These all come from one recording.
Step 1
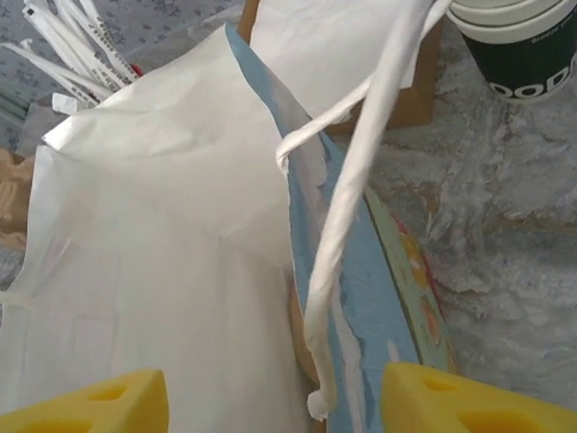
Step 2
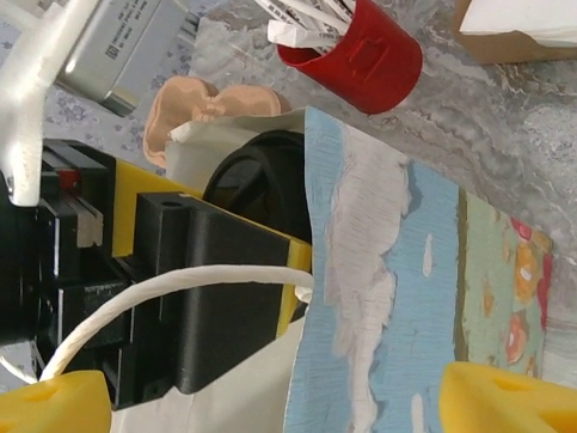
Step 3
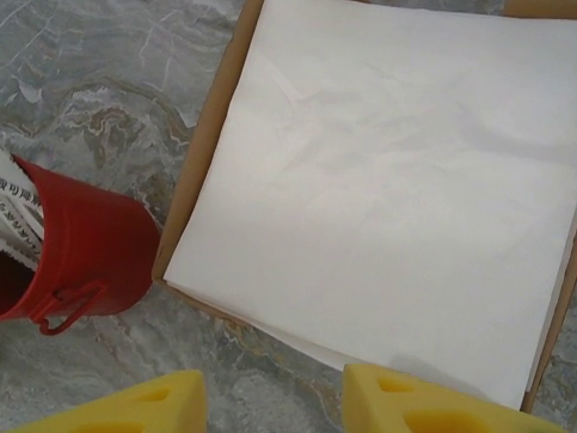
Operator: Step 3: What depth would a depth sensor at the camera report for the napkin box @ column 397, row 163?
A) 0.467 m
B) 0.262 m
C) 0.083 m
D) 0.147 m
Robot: B
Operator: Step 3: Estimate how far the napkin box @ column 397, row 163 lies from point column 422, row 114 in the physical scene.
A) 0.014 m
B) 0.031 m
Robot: B
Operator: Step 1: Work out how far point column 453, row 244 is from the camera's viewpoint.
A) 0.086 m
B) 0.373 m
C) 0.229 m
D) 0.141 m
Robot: B
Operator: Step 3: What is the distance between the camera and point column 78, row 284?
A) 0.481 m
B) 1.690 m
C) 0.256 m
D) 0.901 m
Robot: C
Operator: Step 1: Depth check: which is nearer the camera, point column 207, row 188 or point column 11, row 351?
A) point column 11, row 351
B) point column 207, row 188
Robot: A
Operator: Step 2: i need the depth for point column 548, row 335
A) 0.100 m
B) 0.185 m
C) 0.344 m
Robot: C
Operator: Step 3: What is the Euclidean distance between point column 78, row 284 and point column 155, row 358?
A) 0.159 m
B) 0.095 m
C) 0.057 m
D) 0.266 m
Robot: B
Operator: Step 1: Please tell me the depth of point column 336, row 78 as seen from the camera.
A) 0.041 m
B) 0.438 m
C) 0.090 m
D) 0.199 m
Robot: B
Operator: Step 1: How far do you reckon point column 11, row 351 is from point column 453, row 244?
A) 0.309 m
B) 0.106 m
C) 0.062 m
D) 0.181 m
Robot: A
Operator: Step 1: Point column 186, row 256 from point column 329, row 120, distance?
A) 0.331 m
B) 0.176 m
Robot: B
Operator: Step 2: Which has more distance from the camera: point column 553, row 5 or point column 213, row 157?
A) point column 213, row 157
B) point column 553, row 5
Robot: B
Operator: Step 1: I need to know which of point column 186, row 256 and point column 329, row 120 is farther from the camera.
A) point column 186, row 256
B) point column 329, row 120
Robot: A
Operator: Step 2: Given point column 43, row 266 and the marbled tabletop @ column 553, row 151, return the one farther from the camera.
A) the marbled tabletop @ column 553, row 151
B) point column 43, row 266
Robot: A
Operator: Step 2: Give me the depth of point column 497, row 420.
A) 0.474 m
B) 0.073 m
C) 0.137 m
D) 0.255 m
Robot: B
